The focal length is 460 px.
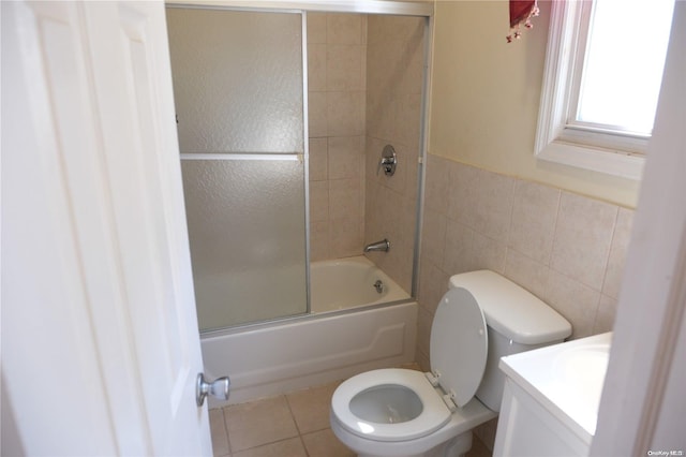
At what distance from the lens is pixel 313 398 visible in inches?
95.2

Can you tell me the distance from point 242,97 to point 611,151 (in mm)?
1451

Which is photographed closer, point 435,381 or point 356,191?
point 435,381

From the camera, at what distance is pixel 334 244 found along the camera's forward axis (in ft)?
10.8

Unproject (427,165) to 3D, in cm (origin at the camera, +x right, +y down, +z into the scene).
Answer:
(43, -32, 233)

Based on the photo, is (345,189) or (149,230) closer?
(149,230)

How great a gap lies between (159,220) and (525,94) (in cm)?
138

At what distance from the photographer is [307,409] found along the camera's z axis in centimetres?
234

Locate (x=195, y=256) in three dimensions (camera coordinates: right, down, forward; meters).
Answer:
(-0.70, 0.14, 2.19)

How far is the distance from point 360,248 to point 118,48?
9.32 feet

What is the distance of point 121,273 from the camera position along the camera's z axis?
0.54 metres

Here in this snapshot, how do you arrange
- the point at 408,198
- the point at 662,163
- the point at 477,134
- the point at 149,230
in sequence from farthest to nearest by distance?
the point at 408,198 > the point at 477,134 > the point at 149,230 > the point at 662,163

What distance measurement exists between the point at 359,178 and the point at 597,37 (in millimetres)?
1912

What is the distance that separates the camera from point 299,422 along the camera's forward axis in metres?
2.25

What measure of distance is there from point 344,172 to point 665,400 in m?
2.78

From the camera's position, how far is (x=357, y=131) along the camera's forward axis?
10.1 feet

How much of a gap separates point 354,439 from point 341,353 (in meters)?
0.89

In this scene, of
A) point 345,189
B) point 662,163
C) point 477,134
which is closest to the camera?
point 662,163

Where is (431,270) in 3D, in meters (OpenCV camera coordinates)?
(0.46, 0.22, 2.39)

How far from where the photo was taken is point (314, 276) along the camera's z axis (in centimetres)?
317

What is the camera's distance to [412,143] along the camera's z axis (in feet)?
8.06

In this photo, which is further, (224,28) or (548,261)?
(224,28)

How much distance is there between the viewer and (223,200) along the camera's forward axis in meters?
2.14
